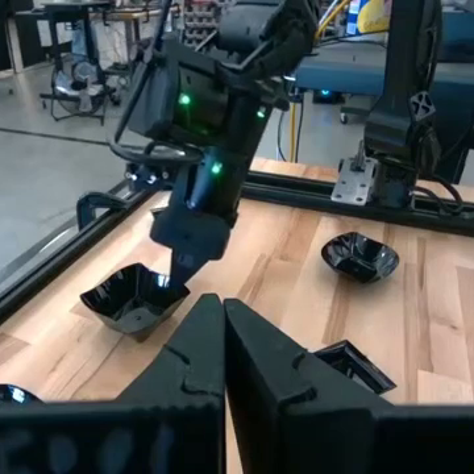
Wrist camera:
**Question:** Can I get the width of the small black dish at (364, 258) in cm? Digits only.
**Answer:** 7.9

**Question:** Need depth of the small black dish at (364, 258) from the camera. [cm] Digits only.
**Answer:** 50.3

